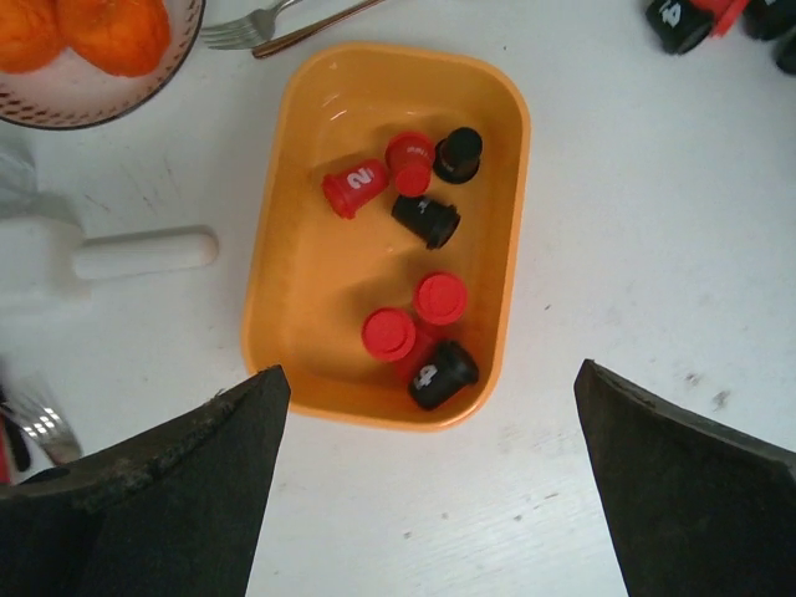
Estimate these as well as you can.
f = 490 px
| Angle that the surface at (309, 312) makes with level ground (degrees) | 2 |
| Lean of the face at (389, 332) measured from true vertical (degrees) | 87 |
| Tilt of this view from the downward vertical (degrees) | 4 |
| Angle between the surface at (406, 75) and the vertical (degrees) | 7 |
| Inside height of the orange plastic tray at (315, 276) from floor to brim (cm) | 6.3 |
